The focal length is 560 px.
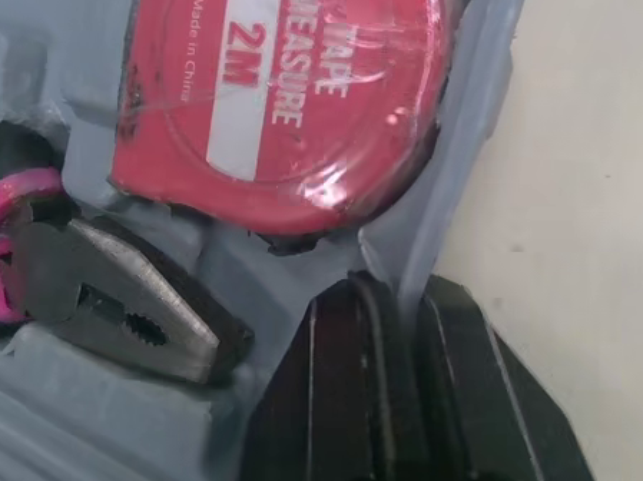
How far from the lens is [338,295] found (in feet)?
0.260

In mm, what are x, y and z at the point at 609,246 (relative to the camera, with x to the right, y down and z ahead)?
(56, 1, 108)

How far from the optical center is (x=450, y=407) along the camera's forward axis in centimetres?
6.4

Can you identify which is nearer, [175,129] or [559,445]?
[559,445]

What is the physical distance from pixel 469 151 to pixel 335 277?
0.034m

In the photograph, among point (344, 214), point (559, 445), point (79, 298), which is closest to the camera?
point (559, 445)

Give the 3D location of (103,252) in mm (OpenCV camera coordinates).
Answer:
(-41, 2, 108)

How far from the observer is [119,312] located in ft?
0.356

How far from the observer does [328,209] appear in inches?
3.26

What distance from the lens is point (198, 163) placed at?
0.303 feet

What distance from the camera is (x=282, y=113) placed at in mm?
84

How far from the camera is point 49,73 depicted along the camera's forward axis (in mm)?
123

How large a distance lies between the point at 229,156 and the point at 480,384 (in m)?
0.050

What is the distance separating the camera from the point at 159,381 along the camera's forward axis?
0.106 metres

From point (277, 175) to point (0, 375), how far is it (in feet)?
0.266

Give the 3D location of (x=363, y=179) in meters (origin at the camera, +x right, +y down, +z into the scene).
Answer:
(0.006, -0.009, 0.081)

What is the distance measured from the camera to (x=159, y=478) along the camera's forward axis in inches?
4.16

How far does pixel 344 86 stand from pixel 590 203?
59mm

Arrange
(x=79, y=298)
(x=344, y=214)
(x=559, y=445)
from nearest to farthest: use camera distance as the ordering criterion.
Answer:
(x=559, y=445) → (x=344, y=214) → (x=79, y=298)

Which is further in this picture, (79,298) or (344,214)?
(79,298)

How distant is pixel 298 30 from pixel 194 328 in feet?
0.173

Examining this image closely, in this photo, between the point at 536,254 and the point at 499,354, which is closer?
the point at 499,354

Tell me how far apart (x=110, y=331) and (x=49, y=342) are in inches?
0.65
